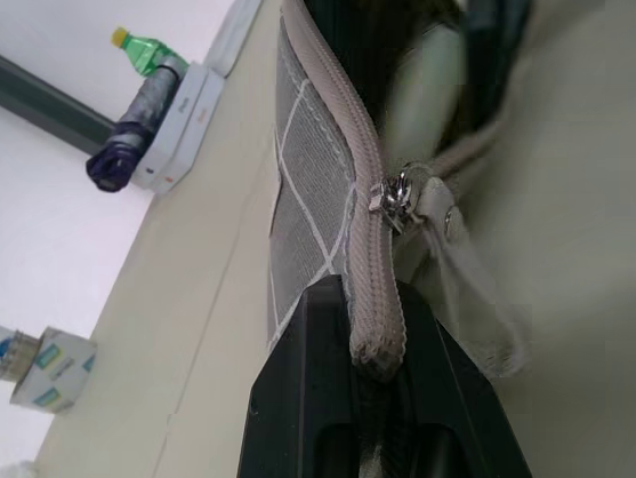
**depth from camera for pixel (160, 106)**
580 millimetres

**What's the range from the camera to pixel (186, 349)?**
328 millimetres

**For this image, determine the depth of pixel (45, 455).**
506 millimetres

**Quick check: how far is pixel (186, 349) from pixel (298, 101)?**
255 millimetres

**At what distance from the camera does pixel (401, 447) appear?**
62 millimetres

